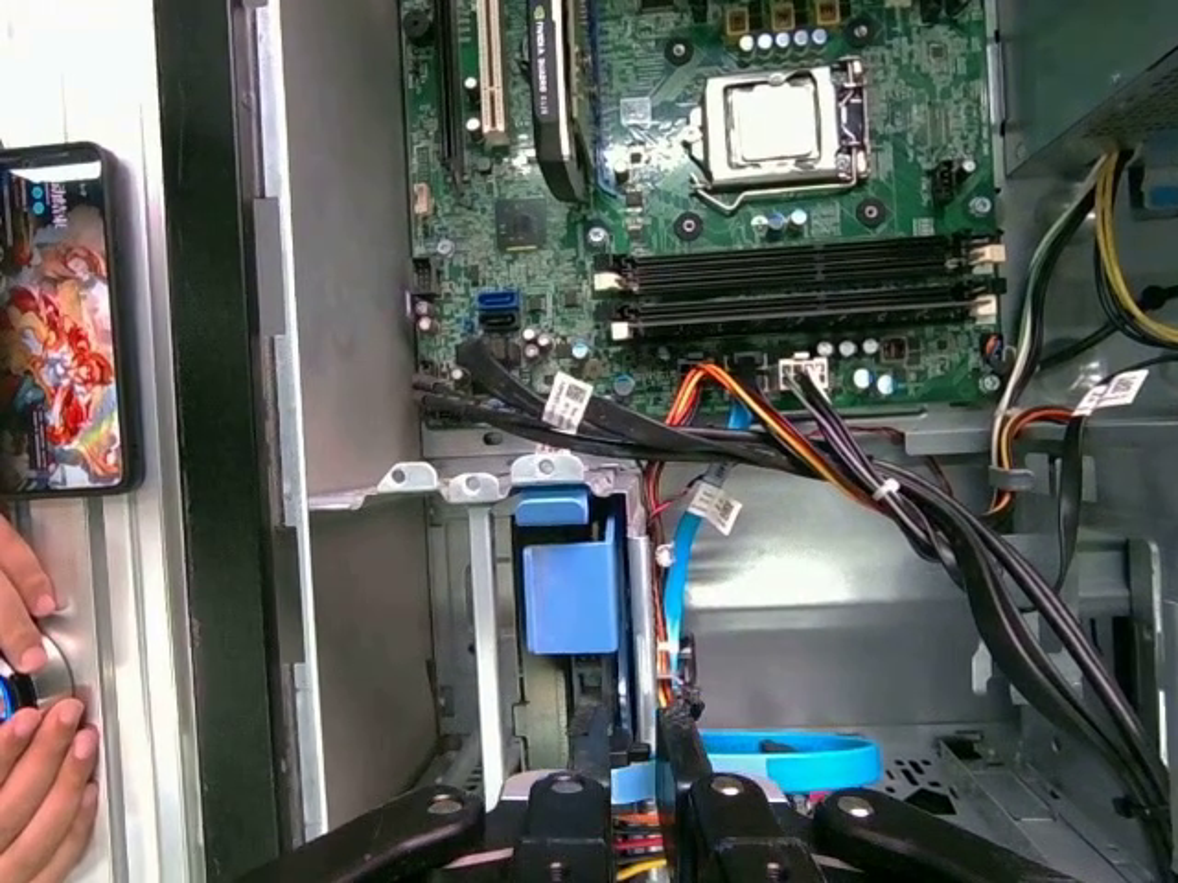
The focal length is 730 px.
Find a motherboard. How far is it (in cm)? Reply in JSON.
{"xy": [659, 184], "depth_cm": 30.7}
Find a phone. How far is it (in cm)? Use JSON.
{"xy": [67, 418], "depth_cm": 34.3}
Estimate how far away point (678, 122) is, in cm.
30.5
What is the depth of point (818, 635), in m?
0.321
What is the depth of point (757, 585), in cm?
32.3
